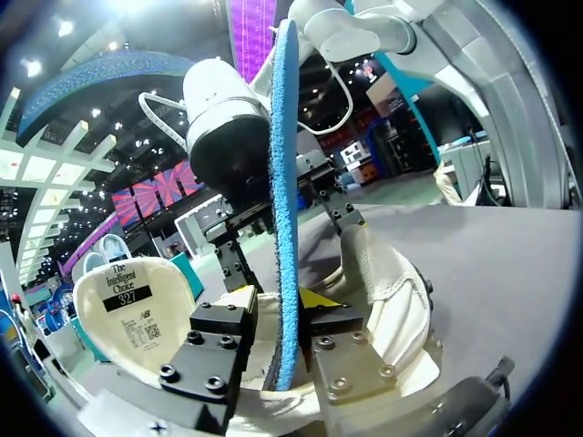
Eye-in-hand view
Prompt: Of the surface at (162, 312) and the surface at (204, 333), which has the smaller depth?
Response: surface at (204, 333)

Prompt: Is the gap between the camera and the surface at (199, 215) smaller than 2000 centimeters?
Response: yes

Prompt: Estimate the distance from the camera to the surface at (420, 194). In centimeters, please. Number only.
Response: 249

